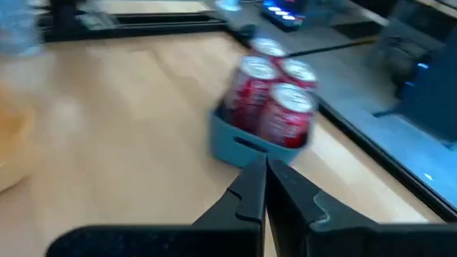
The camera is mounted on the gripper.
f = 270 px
Would the dark can seen at [288, 114] make it through a 8.3 centimetres-wide passage? (Y/N)
Y
how far away is the dark can seen at [288, 114] from the camera in this shot
Answer in cm. Roughly is fine. Spell it out.
thirty-two centimetres
